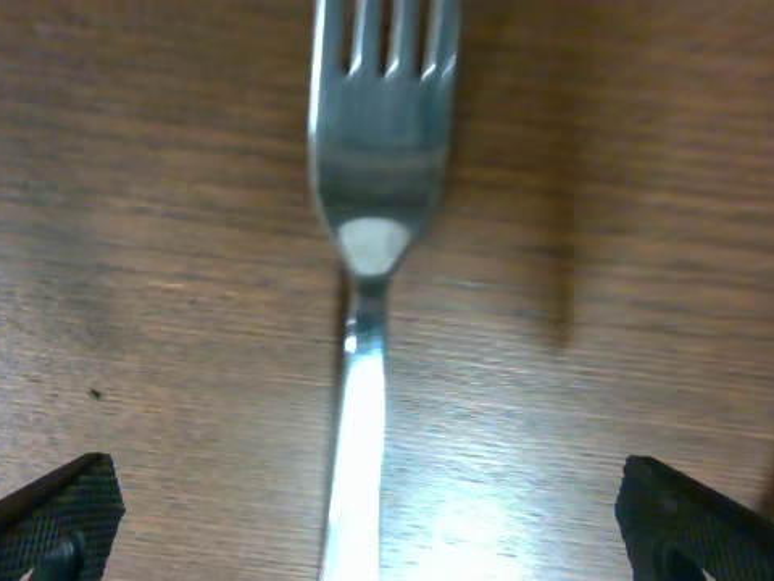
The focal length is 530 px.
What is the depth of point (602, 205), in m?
0.106
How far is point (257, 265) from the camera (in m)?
0.110
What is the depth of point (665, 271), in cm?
11.0
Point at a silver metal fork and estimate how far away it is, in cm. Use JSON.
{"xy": [379, 105], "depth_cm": 9.8}
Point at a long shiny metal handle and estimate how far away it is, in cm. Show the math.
Pixel: (352, 533)
Edge pixels: (337, 430), (382, 432)
Apparent span = sqrt((382 - 337)^2 + (432 - 430)^2) = 45 px
Physical span: about 1.0 cm
Distance = focal length * physical span / apparent span = 530 * 1.0 / 45 = 11.8 cm
